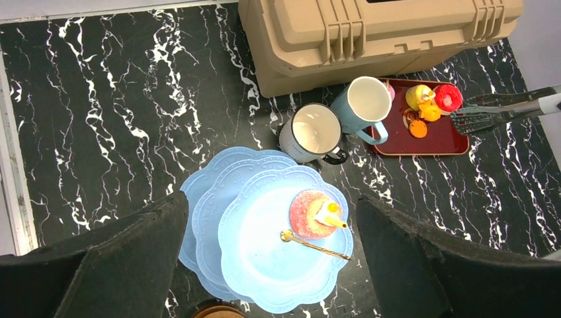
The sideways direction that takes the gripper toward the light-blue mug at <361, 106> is right.
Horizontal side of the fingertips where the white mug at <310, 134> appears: right
